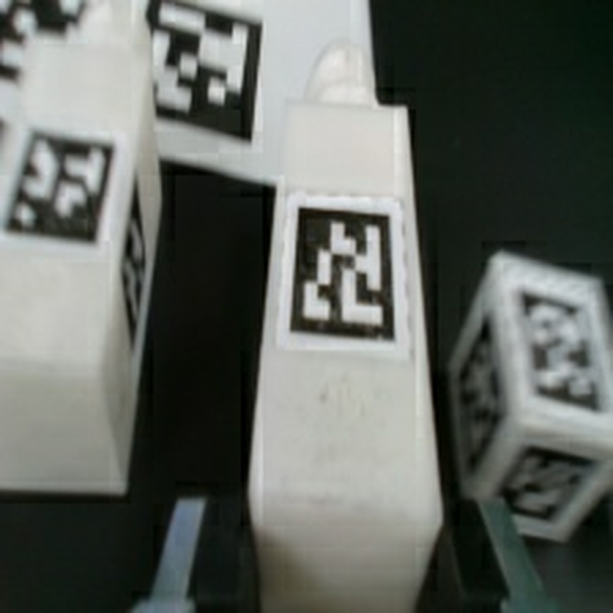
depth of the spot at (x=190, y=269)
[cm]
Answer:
13.7 centimeters
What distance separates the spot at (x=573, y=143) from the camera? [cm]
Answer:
20.3 centimeters
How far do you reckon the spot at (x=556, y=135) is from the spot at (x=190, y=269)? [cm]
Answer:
17.2 centimeters
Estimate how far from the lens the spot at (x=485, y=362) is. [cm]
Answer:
11.7 centimeters
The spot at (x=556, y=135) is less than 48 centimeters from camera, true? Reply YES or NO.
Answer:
YES
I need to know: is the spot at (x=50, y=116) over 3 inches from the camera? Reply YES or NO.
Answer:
YES
